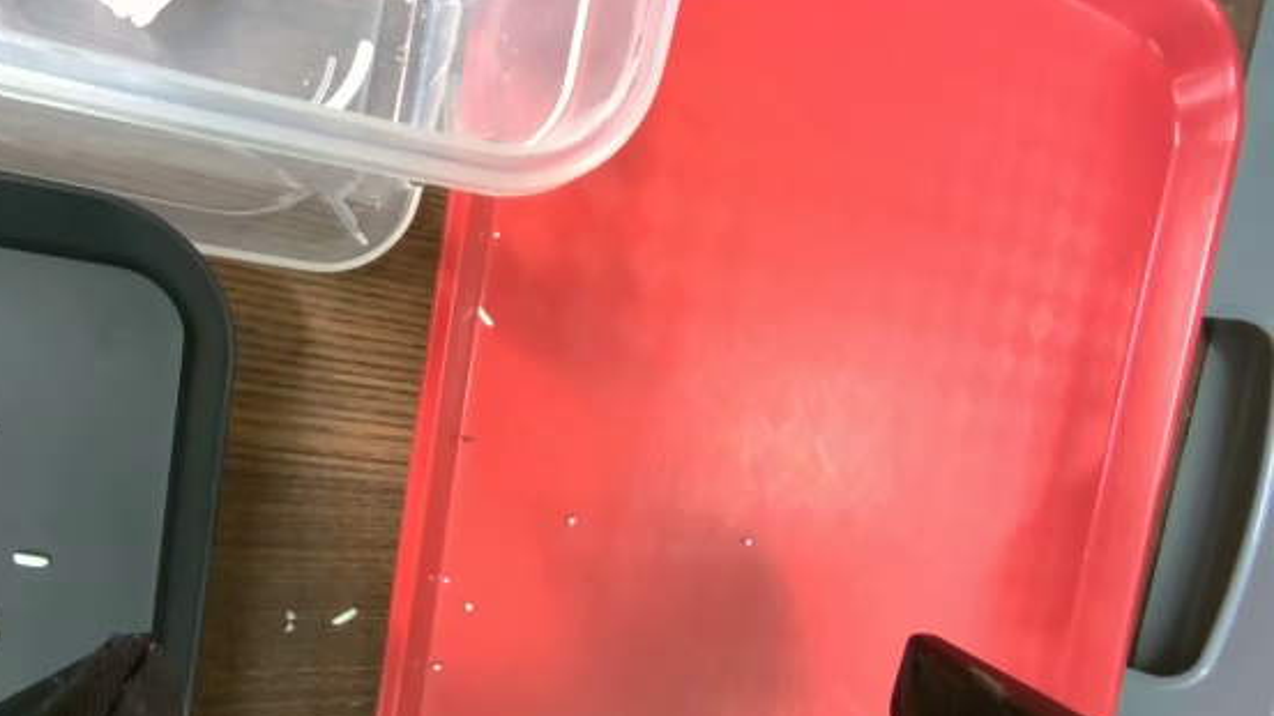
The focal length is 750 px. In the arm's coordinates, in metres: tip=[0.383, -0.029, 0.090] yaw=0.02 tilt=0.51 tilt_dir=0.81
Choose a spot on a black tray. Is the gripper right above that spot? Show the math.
Black tray: at (26, 316)
Going straight down, the gripper lands at: (384, 502)
Error right in the image ≈ -0.075 m
Error up in the image ≈ 0.046 m
Image right, in the arm's axes = (cos(yaw), sin(yaw)) = (cos(0.02), sin(0.02)) = (1.000, 0.020)
Image up, in the arm's axes = (-sin(yaw), cos(yaw)) = (-0.020, 1.000)
Move = error right * image right + error up * image up = -0.075 * (1.000, 0.020) + 0.046 * (-0.020, 1.000) = (-0.076, 0.044) m
Target = tip + move = (0.383, -0.029) + (-0.076, 0.044) = (0.307, 0.015) m
Length of the move = sqrt((-0.076)^2 + 0.044^2) = 0.088 m
Lined up (within 0.02 m)? 0.088 >= 0.02, so no
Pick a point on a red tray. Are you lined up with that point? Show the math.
Red tray: at (809, 346)
Going straight down, the gripper lands at: (384, 502)
Error right in the image ≈ 0.130 m
Error up in the image ≈ 0.040 m
Image right, in the arm's axes = (cos(yaw), sin(yaw)) = (cos(0.02), sin(0.02)) = (1.000, 0.020)
Image up, in the arm's axes = (-sin(yaw), cos(yaw)) = (-0.020, 1.000)
Move = error right * image right + error up * image up = 0.130 * (1.000, 0.020) + 0.040 * (-0.020, 1.000) = (0.129, 0.043) m
Target = tip + move = (0.383, -0.029) + (0.129, 0.043) = (0.512, 0.014) m
Length of the move = sqrt(0.129^2 + 0.043^2) = 0.136 m
Lined up (within 0.02 m)? 0.136 >= 0.02, so no
